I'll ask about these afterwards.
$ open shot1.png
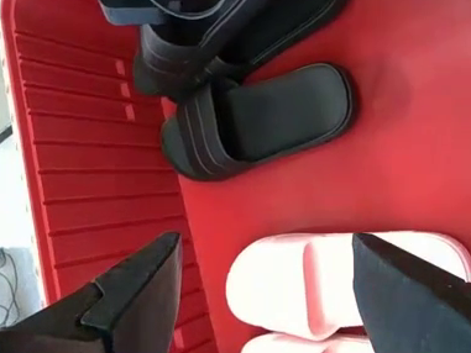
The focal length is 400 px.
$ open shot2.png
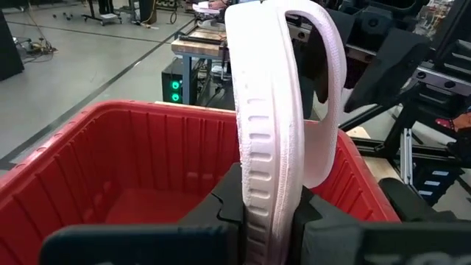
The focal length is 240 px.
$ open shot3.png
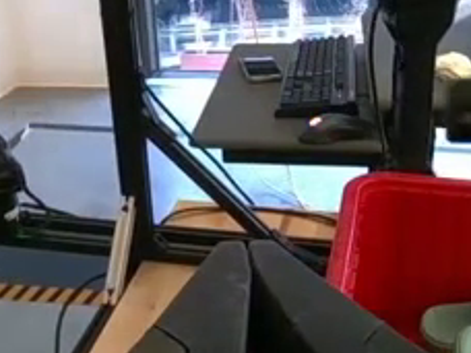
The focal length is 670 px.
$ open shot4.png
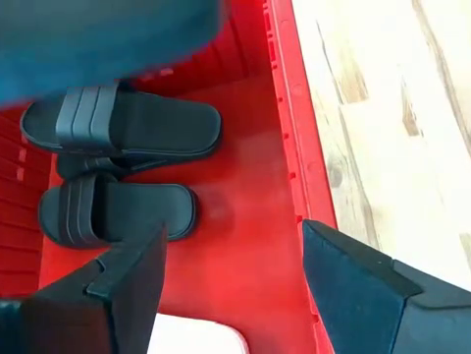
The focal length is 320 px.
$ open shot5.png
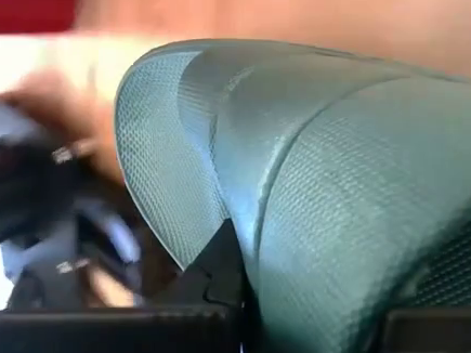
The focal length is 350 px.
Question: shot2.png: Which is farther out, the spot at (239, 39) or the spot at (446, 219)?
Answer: spot at (446, 219)

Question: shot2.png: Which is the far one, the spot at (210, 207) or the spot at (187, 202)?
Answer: spot at (187, 202)

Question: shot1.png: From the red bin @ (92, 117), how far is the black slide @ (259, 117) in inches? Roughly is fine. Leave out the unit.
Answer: 7

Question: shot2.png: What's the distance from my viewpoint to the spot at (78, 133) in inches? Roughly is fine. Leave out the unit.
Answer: 14

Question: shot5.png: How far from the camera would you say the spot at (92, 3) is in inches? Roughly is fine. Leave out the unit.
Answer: 8

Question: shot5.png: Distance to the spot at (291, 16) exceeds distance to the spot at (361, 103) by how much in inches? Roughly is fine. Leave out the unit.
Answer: 3

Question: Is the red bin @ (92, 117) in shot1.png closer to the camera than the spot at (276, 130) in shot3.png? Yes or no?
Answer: Yes.

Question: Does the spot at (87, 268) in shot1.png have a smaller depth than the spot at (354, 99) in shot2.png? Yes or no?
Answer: No.

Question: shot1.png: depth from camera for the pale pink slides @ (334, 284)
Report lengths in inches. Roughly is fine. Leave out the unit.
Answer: 15

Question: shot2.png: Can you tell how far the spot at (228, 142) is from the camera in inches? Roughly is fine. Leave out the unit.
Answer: 17

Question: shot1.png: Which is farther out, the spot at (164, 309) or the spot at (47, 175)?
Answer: spot at (47, 175)

